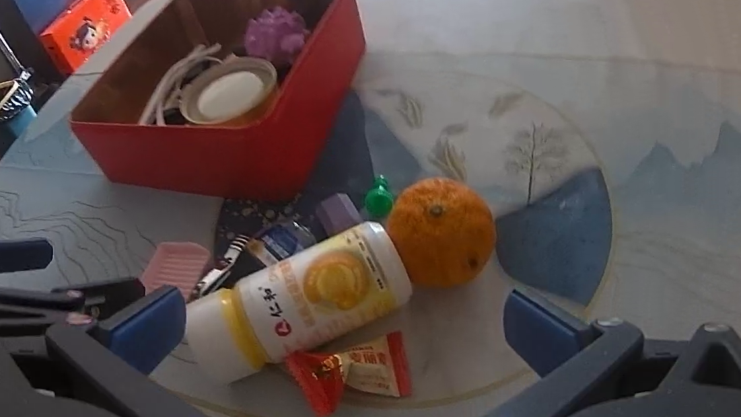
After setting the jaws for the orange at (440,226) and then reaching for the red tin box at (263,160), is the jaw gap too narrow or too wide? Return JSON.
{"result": "too narrow"}
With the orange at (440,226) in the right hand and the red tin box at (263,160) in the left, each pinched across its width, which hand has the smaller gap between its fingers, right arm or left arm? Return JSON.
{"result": "right arm"}
